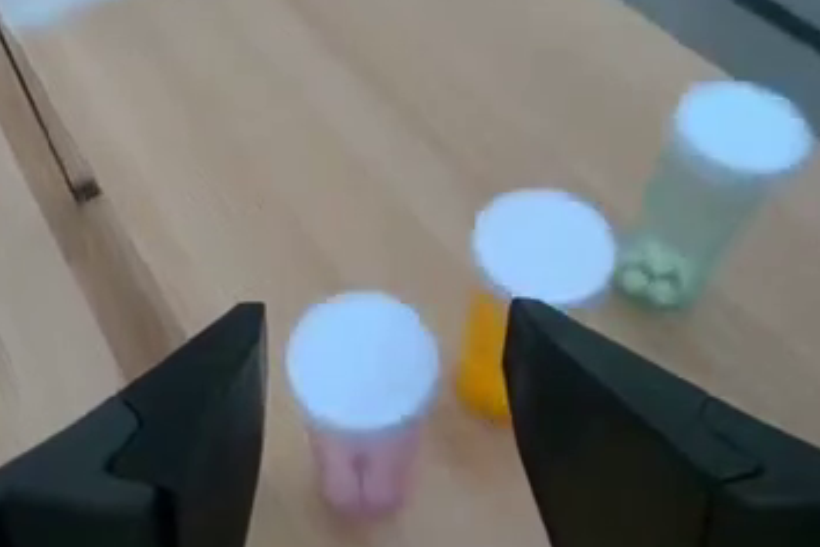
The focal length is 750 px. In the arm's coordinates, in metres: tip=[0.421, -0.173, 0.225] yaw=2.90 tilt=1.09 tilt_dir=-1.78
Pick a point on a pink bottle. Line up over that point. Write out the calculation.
Pink bottle: at (362, 392)
Going straight down, the gripper lands at: (391, 395)
Gap right in the picture ≈ -0.005 m
Gap up in the picture ≈ 0.001 m
Picture right, in the arm's axes = (cos(yaw), sin(yaw)) = (cos(2.90), sin(2.90)) = (-0.971, 0.239)
Picture up, in the arm's axes = (-sin(yaw), cos(yaw)) = (-0.239, -0.971)
Move = gap right * picture right + gap up * picture up = -0.005 * (-0.971, 0.239) + 0.001 * (-0.239, -0.971) = (0.005, -0.002) m
Target = tip + move = (0.421, -0.173) + (0.005, -0.002) = (0.426, -0.175) m
Distance to move = sqrt(0.005^2 + (-0.002)^2) = 0.005 m
Lined up before moving (within 0.02 m)? 0.005 < 0.02, so yes
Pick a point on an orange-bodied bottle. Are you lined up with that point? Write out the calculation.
Orange-bodied bottle: at (540, 244)
Going straight down, the gripper lands at: (391, 395)
Gap right in the picture ≈ 0.030 m
Gap up in the picture ≈ 0.030 m
Picture right, in the arm's axes = (cos(yaw), sin(yaw)) = (cos(2.90), sin(2.90)) = (-0.971, 0.239)
Picture up, in the arm's axes = (-sin(yaw), cos(yaw)) = (-0.239, -0.971)
Move = gap right * picture right + gap up * picture up = 0.030 * (-0.971, 0.239) + 0.030 * (-0.239, -0.971) = (-0.036, -0.022) m
Target = tip + move = (0.421, -0.173) + (-0.036, -0.022) = (0.385, -0.195) m
Distance to move = sqrt((-0.036)^2 + (-0.022)^2) = 0.042 m
Lined up (within 0.02 m)? 0.042 >= 0.02, so no
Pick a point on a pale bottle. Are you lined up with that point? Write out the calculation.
Pale bottle: at (705, 202)
Going straight down, the gripper lands at: (391, 395)
Gap right in the picture ≈ 0.073 m
Gap up in the picture ≈ 0.052 m
Picture right, in the arm's axes = (cos(yaw), sin(yaw)) = (cos(2.90), sin(2.90)) = (-0.971, 0.239)
Picture up, in the arm's axes = (-sin(yaw), cos(yaw)) = (-0.239, -0.971)
Move = gap right * picture right + gap up * picture up = 0.073 * (-0.971, 0.239) + 0.052 * (-0.239, -0.971) = (-0.083, -0.033) m
Target = tip + move = (0.421, -0.173) + (-0.083, -0.033) = (0.338, -0.206) m
Distance to move = sqrt((-0.083)^2 + (-0.033)^2) = 0.089 m
Lined up (within 0.02 m)? 0.089 >= 0.02, so no
